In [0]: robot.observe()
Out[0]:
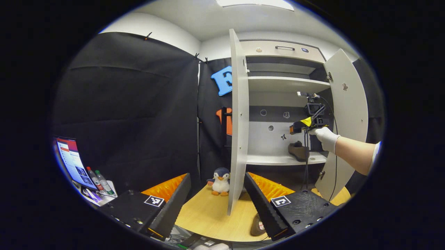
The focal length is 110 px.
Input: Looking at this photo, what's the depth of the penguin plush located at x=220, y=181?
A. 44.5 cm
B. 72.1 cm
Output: B.
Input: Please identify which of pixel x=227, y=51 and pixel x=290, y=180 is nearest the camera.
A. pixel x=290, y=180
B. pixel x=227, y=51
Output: A.
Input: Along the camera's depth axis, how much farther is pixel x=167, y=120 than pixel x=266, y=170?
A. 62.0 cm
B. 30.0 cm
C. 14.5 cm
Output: C.
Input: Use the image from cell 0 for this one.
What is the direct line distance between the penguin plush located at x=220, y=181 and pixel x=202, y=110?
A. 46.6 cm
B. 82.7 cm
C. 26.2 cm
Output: B.
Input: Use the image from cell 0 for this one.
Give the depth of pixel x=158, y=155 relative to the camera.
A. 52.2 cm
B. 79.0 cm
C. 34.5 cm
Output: B.
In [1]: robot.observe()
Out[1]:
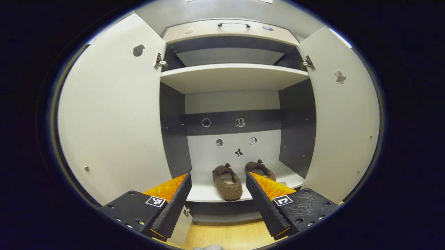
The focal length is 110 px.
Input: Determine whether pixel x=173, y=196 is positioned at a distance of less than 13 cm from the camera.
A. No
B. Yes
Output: B.
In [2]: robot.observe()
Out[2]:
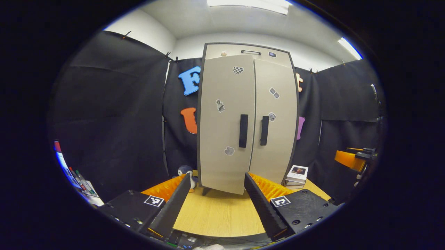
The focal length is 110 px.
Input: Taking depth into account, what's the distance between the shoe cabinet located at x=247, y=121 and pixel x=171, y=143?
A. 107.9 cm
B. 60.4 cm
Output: A.
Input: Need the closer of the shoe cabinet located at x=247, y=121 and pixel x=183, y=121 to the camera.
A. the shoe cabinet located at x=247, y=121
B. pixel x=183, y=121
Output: A.
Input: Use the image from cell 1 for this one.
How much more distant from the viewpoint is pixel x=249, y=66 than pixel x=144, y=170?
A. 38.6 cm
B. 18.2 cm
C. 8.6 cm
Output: C.
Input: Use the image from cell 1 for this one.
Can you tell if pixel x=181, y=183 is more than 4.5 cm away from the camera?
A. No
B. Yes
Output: B.
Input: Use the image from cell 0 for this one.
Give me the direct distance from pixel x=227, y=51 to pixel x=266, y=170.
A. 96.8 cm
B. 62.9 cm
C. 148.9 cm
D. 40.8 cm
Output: C.
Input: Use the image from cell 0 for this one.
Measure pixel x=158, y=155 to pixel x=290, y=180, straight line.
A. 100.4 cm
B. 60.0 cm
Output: A.
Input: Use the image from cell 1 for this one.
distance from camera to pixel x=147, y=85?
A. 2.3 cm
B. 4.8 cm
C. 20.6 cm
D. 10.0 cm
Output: C.
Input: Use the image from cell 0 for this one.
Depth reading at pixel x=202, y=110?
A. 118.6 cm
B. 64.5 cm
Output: A.
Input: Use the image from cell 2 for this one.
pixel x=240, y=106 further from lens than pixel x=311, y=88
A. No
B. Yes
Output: A.
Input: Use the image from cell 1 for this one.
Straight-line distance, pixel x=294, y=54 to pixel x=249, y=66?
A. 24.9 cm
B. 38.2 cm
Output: A.
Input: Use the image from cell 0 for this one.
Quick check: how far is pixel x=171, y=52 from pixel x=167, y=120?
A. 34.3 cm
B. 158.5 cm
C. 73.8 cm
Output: C.
